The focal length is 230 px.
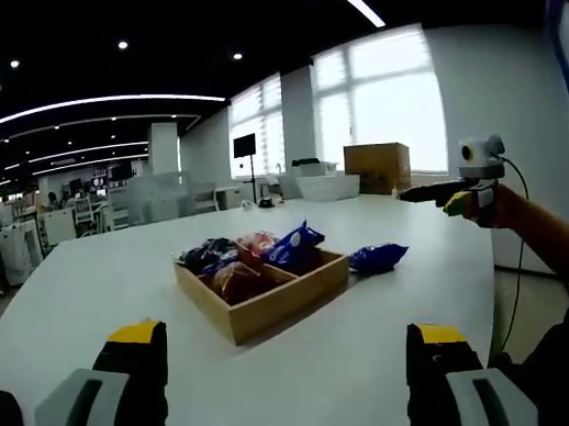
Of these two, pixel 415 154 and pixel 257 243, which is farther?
pixel 415 154

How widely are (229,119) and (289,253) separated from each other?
5.019 metres

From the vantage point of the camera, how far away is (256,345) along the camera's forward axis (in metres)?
0.215

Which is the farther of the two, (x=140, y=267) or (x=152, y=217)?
(x=152, y=217)

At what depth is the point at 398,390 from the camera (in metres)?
0.132

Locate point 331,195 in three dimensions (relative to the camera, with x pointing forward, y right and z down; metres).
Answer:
(1.386, 0.284, -0.104)

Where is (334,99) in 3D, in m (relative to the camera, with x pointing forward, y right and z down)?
(2.818, 0.680, -1.546)

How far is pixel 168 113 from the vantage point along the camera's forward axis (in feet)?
15.228

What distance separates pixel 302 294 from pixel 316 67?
11.489 ft

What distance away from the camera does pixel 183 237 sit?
683mm

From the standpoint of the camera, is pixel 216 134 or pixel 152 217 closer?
pixel 152 217

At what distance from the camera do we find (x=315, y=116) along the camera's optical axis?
304.6cm

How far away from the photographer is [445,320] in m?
0.208

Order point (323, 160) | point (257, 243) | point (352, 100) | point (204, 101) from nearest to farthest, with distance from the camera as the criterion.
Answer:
point (257, 243) → point (352, 100) → point (323, 160) → point (204, 101)

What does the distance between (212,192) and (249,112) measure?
1.946 m

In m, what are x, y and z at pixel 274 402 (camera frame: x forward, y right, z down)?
(0.139, -0.008, 0.152)

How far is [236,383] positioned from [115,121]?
6.328m

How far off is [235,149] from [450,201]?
4.129 m

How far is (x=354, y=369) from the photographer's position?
16.9 cm

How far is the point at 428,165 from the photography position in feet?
6.821

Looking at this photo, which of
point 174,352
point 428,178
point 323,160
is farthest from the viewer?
point 323,160

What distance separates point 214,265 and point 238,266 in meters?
0.050

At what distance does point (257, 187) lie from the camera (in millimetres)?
4148
